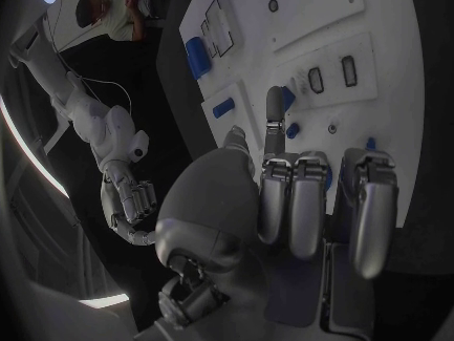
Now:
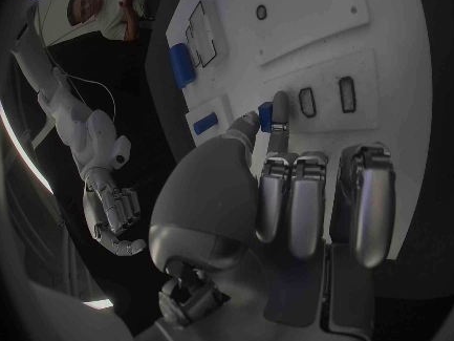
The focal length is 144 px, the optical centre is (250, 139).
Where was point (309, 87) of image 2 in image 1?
[317, 67]
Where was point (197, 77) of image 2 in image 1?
[213, 67]
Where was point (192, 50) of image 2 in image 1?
[208, 43]
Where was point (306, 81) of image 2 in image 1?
[314, 62]
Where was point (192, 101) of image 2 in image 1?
[208, 90]
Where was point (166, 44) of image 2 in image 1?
[180, 39]
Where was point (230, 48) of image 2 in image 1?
[244, 38]
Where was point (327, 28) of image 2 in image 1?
[330, 17]
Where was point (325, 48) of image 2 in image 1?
[329, 34]
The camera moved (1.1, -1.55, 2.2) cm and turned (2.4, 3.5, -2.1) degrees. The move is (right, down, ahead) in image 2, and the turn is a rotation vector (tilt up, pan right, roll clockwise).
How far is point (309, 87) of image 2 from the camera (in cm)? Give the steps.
Same point in image 1: (317, 67)
Lens distortion: too large to triangulate
Depth: about 12.0 cm
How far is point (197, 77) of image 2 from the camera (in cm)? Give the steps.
Same point in image 1: (213, 67)
Lens distortion: too large to triangulate
Depth: about 24.5 cm
